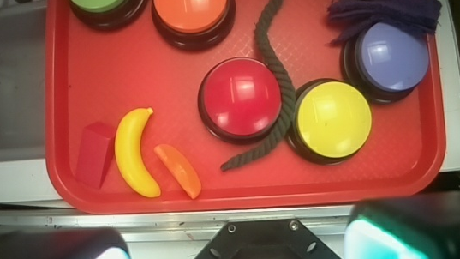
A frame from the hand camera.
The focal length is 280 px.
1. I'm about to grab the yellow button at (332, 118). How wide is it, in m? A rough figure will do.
0.07m
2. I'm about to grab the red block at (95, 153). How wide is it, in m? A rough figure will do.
0.03m
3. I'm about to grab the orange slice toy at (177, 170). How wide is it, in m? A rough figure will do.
0.02m
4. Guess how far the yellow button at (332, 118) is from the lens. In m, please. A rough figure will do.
0.27m
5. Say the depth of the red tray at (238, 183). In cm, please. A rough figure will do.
29cm
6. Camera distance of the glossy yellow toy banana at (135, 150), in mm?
269mm
